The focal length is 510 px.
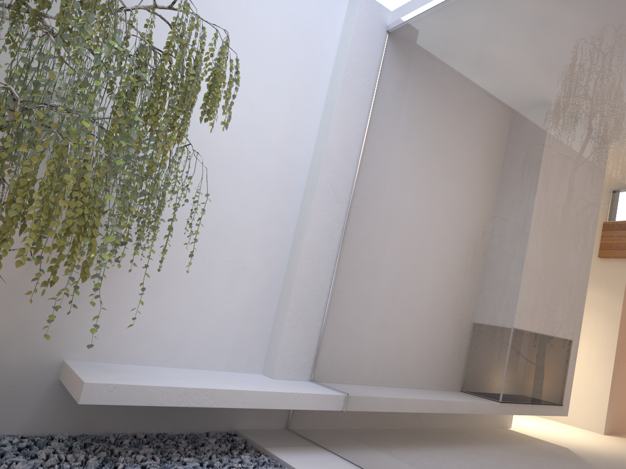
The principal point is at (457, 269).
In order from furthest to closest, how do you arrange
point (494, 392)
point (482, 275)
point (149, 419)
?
point (149, 419) → point (482, 275) → point (494, 392)

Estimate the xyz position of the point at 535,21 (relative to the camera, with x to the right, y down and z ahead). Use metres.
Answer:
(0.42, -1.41, 2.92)

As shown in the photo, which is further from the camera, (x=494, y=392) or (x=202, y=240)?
(x=202, y=240)

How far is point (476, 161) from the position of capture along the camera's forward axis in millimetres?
3005

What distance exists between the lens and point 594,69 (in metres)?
2.54

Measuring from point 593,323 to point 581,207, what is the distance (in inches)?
21.9

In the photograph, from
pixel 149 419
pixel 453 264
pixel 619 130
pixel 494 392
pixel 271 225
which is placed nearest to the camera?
pixel 619 130

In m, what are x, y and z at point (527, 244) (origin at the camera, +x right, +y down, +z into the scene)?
(0.35, -0.12, 2.59)

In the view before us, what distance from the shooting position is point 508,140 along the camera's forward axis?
9.37 feet

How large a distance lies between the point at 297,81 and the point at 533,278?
2492mm

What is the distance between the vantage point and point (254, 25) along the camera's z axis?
11.7ft

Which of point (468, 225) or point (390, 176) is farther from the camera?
point (390, 176)

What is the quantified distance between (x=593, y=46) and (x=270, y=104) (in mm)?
2292

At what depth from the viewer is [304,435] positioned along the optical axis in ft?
12.0

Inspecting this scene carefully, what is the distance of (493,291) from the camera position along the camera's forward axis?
2.69 metres

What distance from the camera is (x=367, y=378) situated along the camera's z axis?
10.8ft

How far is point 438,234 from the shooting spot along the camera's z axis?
10.2 ft

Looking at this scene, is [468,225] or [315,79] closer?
[468,225]

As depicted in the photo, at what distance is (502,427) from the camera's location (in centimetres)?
245

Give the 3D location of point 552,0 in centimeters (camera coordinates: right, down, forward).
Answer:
(50, -150, 286)

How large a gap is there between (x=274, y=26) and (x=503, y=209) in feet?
7.54

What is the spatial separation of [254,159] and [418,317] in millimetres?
1693

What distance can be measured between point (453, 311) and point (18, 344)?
2342 millimetres
